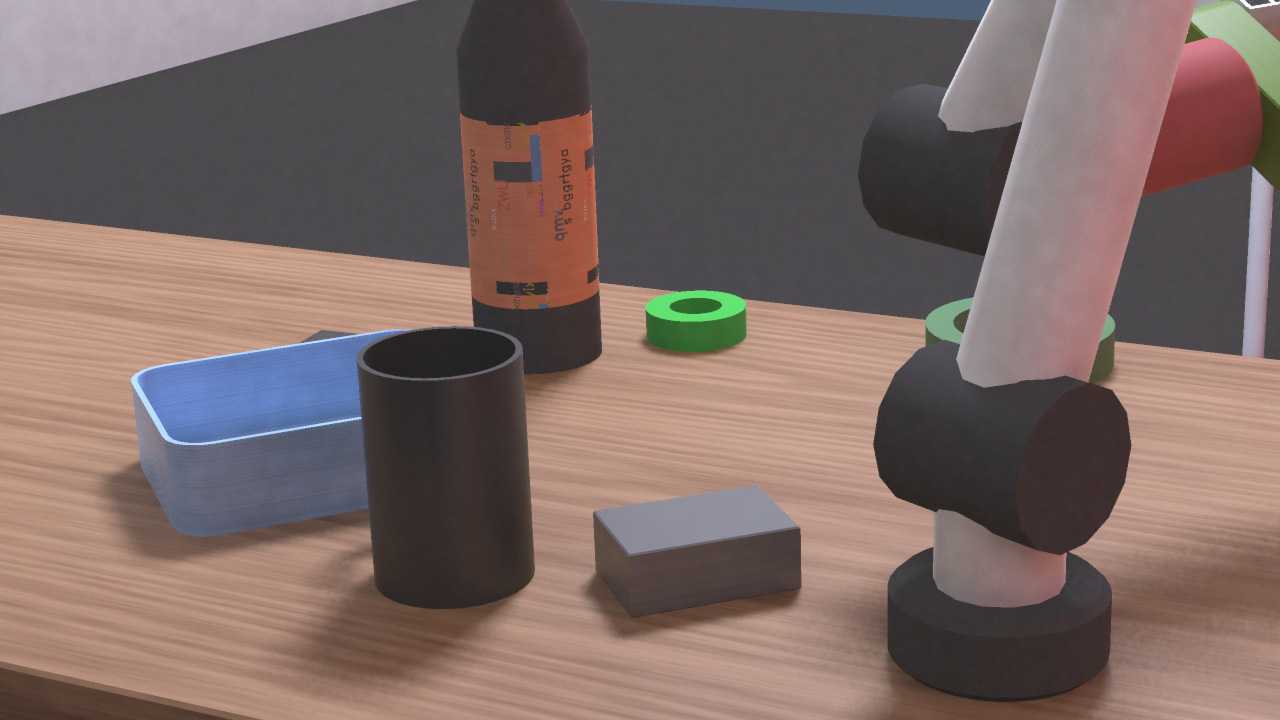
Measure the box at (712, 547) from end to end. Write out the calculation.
Physical span ≈ 9.6 cm
Endpoints: (596, 566), (800, 534)
Span in the image = √((800 − 596)² + (566 − 534)²) = 206 px
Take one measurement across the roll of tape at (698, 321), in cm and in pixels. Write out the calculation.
Physical span ≈ 5.9 cm
Endpoints: (646, 321), (745, 321)
Span in the image = 745 − 646 = 99 px
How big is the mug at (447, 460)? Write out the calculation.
Physical span ≈ 13.2 cm
Endpoints: (437, 327), (458, 607)
Span in the image = √((458 − 437)² + (607 − 327)²) = 281 px
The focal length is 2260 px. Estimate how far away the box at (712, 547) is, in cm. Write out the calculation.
Distance = focal length × physical span / span in the image = 2260 × 9.6 / 206 = 105.3 cm
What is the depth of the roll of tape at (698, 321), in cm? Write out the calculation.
Distance = focal length × physical span / span in the image = 2260 × 5.9 / 99 = 134.7 cm
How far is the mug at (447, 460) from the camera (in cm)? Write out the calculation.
Distance = focal length × physical span / span in the image = 2260 × 13.2 / 281 = 106.2 cm
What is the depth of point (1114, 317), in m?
3.534
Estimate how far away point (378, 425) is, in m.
1.007
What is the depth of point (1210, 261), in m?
3.793
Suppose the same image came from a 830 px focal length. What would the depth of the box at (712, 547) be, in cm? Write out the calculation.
Distance = focal length × physical span / span in the image = 830 × 9.6 / 206 = 38.7 cm
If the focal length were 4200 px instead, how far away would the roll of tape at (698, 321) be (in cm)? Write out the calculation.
Distance = focal length × physical span / span in the image = 4200 × 5.9 / 99 = 250.3 cm
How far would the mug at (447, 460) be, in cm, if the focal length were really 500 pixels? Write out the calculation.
Distance = focal length × physical span / span in the image = 500 × 13.2 / 281 = 23.5 cm
